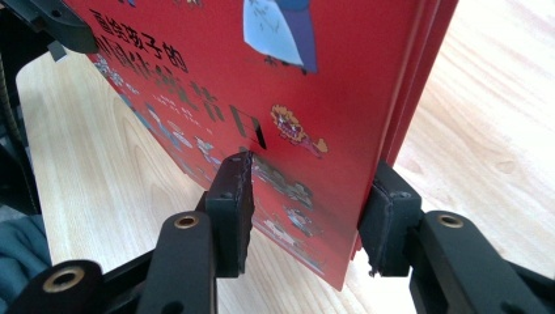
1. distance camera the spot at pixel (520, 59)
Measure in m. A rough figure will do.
That's 0.28m.
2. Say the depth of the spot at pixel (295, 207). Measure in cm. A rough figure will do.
The spot at pixel (295, 207) sits about 13cm away.
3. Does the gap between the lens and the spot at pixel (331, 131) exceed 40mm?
Yes.
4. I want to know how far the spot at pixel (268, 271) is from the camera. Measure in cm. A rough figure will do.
That's 25cm.
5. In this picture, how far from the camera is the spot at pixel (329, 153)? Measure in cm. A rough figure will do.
Looks like 7cm.
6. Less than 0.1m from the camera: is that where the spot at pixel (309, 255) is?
No.
